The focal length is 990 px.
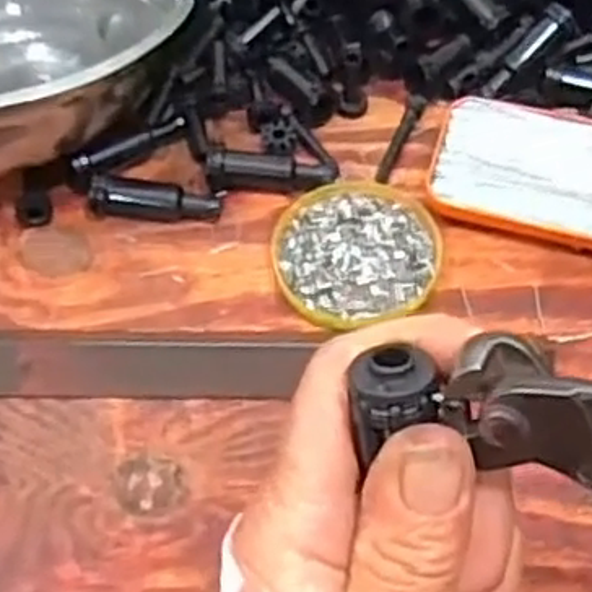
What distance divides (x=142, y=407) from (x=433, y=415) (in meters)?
0.276

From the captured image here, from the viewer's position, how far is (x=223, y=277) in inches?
19.78

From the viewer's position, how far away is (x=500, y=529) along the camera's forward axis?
0.757 feet

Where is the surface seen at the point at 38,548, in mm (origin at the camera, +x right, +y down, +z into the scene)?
(-109, 107, 433)

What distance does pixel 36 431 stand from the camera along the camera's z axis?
0.462 metres

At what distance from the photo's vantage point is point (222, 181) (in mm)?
517

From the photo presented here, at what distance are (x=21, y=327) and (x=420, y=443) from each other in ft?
1.074

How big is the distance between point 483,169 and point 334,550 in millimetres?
331

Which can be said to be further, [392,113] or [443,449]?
[392,113]

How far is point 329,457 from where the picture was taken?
21.9cm

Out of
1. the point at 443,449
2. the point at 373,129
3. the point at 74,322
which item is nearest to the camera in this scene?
the point at 443,449

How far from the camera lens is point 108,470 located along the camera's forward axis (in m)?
0.449

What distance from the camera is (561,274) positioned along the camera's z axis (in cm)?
49.7

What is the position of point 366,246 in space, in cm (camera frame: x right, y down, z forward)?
(3.6, -2.5, 50.3)

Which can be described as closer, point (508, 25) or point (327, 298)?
point (327, 298)

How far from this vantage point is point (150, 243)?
20.35 inches

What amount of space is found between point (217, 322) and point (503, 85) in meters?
0.211

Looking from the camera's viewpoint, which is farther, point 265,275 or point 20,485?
point 265,275

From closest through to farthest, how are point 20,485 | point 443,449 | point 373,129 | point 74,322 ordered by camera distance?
point 443,449 → point 20,485 → point 74,322 → point 373,129

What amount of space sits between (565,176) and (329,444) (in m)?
0.328

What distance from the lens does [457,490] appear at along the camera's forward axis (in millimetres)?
209

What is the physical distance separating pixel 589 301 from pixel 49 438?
26.7 cm

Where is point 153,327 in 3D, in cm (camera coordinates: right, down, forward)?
(-6.9, 1.5, 49.0)
